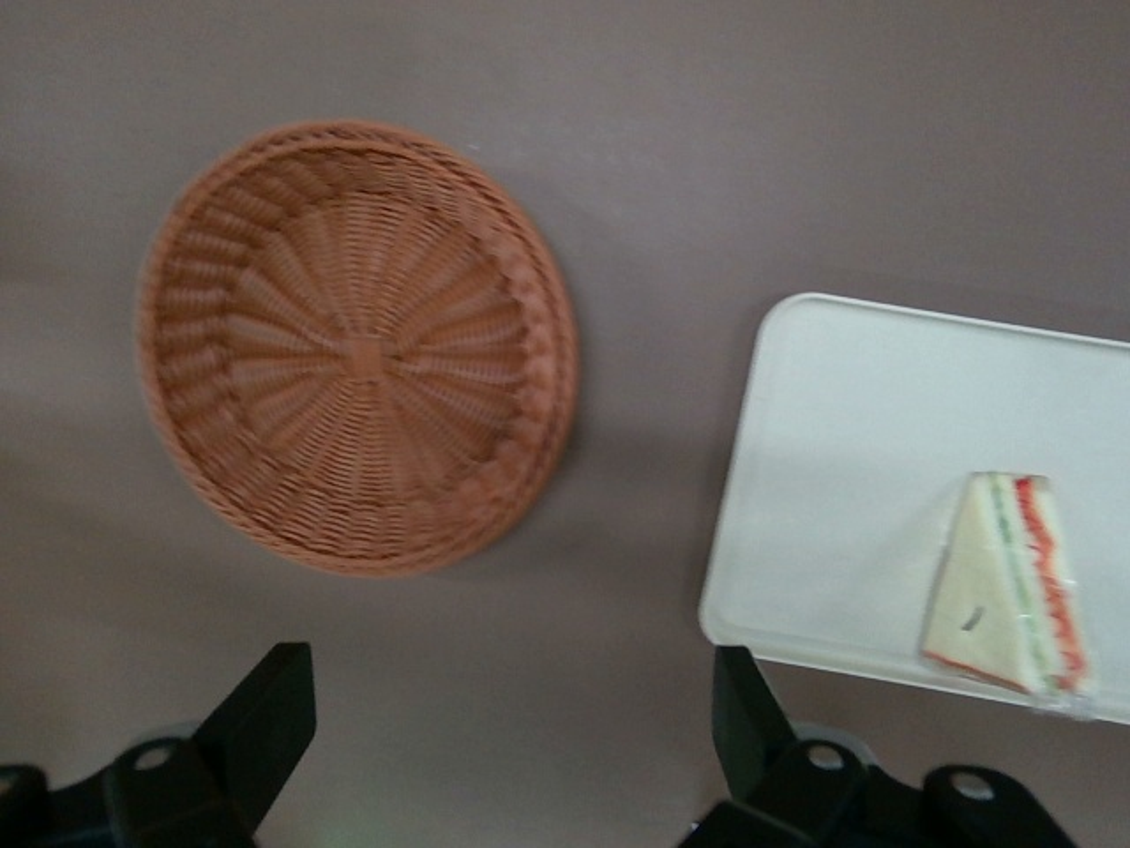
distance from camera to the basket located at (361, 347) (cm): 47.9
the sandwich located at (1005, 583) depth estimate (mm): 451
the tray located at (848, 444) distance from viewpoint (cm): 47.7
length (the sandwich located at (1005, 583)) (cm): 13.8
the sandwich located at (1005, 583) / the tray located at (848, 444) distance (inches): 5.3
